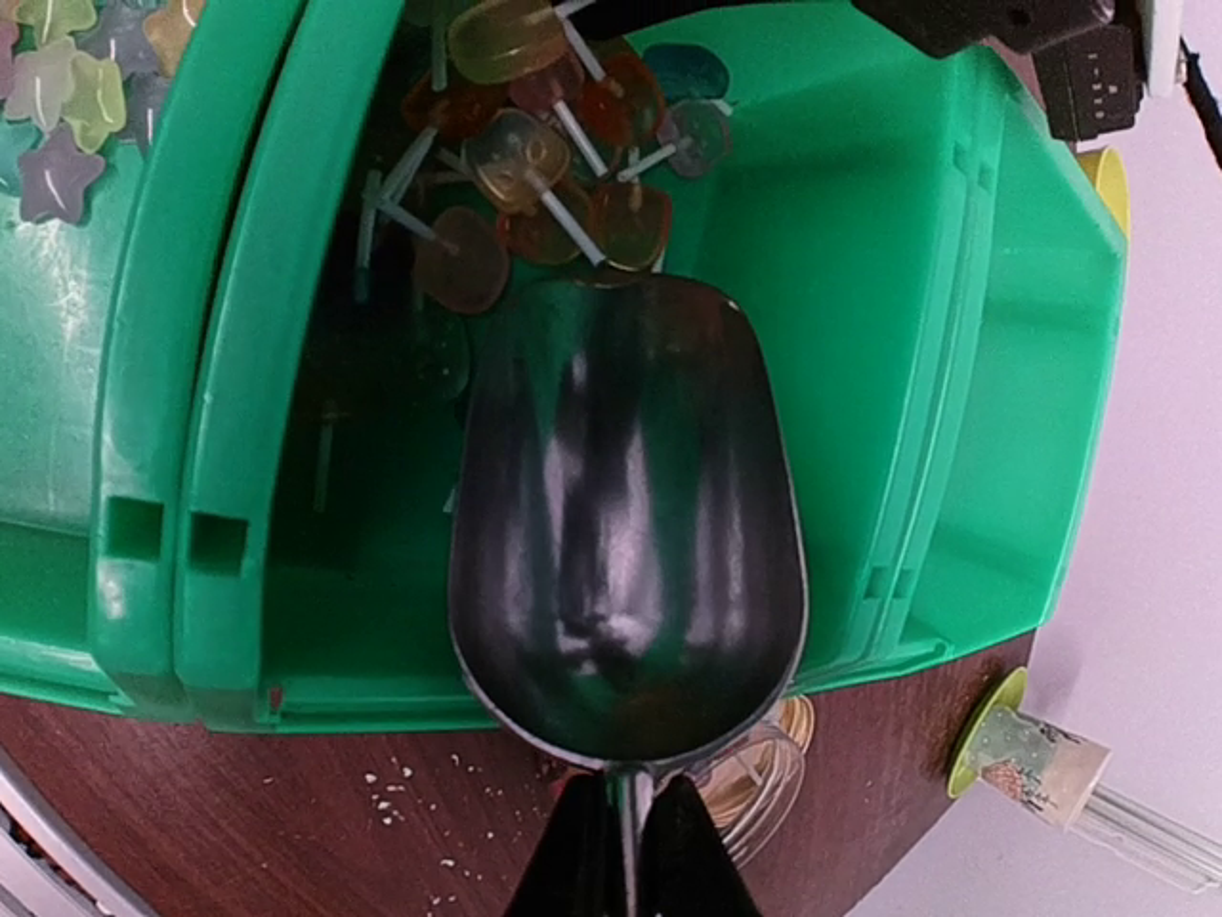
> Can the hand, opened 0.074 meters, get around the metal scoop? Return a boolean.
True
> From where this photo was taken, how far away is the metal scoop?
0.101 meters
